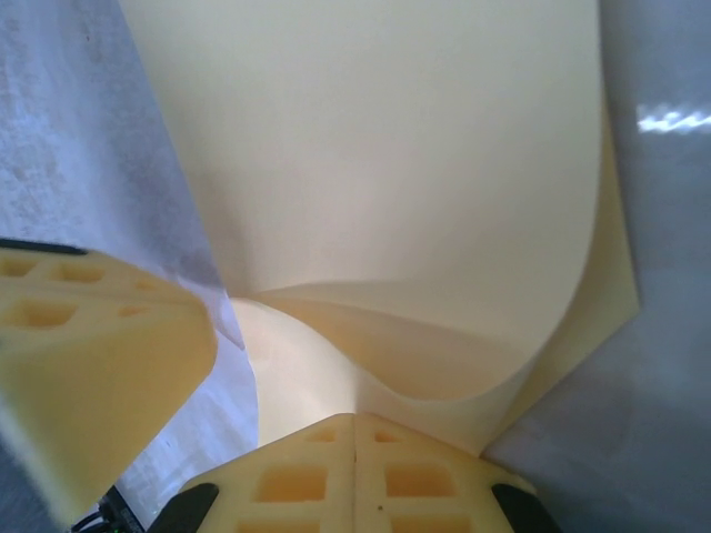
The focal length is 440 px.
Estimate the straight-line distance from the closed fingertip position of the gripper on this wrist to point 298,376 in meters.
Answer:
0.02

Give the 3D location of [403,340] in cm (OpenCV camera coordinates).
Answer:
(0.8, 1.2, 7.7)

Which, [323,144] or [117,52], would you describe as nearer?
[323,144]

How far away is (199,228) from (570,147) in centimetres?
9.7

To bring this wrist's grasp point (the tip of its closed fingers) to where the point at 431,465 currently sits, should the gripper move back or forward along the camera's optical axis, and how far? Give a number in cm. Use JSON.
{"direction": "back", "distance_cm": 2.4}

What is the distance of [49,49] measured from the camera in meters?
0.16

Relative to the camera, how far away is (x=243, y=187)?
0.10m

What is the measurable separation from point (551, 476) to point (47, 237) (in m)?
0.30

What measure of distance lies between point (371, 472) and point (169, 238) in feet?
0.33

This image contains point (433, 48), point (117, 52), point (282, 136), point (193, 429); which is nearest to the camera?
point (433, 48)

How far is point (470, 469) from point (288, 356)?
52 millimetres

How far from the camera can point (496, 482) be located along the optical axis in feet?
0.21

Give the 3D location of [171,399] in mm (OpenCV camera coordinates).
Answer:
(-36, 25, 86)

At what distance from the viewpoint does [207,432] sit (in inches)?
6.56

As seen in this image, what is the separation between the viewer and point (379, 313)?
79 millimetres

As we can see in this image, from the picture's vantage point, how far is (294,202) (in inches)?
3.41

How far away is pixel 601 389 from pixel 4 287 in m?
0.10

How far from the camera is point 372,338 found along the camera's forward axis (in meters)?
0.08

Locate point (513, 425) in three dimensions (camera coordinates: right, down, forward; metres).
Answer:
(0.024, 0.023, 0.066)

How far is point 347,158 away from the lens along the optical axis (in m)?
0.07

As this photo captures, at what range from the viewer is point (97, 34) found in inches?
4.96

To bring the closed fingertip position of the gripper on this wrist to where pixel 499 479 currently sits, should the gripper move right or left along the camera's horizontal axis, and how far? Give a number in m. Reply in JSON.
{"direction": "right", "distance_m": 0.021}

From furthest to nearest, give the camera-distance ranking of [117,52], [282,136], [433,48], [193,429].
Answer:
[193,429], [117,52], [282,136], [433,48]

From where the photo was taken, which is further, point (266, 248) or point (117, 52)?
point (117, 52)

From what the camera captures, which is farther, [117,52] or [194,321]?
[117,52]

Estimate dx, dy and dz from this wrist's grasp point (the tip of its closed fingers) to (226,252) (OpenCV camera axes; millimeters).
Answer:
(-34, -40, 19)

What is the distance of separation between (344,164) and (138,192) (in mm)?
96
